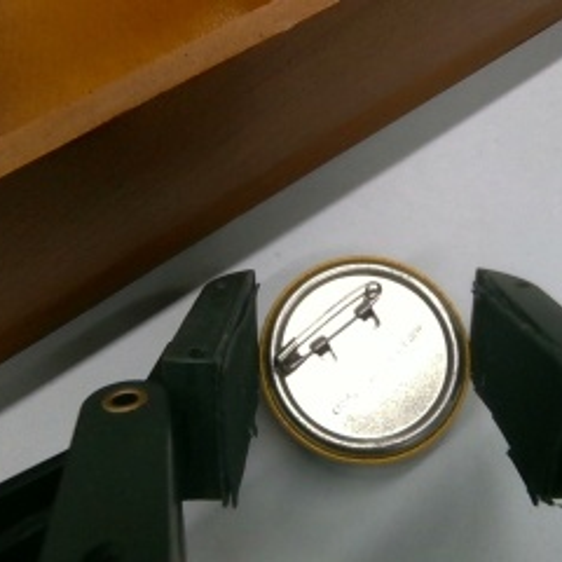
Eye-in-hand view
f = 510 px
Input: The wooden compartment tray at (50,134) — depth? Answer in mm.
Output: 79
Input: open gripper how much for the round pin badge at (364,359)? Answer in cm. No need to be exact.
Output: 4
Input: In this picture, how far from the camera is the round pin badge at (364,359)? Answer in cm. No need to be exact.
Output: 9
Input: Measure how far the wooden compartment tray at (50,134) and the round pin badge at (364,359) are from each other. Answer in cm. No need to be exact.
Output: 6
